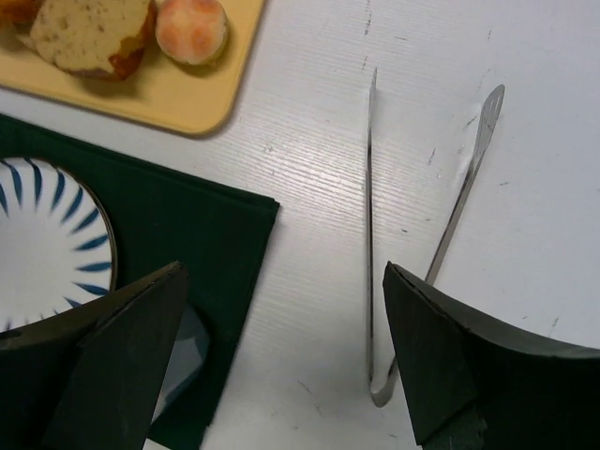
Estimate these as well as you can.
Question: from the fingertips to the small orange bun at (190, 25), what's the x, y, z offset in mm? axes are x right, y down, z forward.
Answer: (-87, -191, 161)

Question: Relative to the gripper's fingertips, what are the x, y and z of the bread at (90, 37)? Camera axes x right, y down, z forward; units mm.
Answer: (-173, -181, 160)

